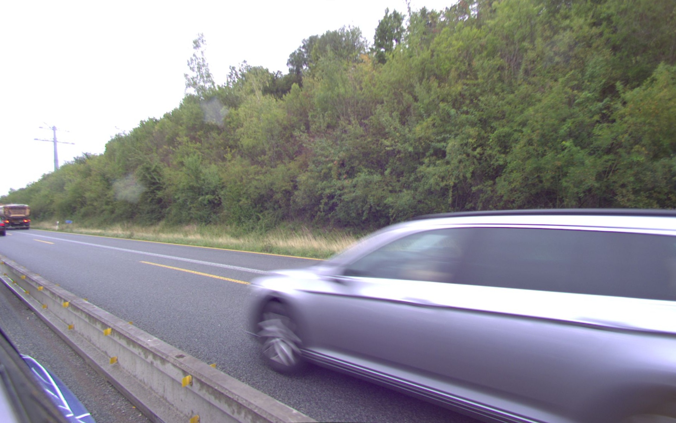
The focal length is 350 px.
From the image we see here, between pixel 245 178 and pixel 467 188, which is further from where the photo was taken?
pixel 245 178

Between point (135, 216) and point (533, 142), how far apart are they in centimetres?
3272

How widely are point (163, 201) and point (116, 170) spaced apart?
67.0 feet

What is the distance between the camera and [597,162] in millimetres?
9000

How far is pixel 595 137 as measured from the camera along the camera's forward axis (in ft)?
33.6

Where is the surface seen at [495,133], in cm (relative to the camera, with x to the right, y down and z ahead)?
(567, -261, 1223)

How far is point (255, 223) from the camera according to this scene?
1934 centimetres

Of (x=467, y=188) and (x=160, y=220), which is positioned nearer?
(x=467, y=188)

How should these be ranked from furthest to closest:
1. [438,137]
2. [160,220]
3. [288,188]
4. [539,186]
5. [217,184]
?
[160,220]
[217,184]
[288,188]
[438,137]
[539,186]

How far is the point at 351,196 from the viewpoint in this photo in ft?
45.2

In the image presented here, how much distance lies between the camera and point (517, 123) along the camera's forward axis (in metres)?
11.3

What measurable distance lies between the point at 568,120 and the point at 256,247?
39.0 feet

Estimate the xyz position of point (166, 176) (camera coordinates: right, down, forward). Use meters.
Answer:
(-14.29, -2.84, 30.10)

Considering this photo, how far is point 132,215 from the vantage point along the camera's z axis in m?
32.9

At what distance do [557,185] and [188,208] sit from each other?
22.5 meters

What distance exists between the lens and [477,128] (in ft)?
45.3

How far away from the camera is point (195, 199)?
970 inches

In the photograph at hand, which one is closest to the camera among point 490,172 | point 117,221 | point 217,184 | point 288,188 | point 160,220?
point 490,172

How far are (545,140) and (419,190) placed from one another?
18.5 ft

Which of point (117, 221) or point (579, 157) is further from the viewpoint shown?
point (117, 221)

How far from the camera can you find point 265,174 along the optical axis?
21518 millimetres

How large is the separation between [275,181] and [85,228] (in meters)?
30.6

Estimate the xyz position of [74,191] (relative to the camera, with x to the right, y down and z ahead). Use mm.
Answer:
(-32958, -2382, 44821)
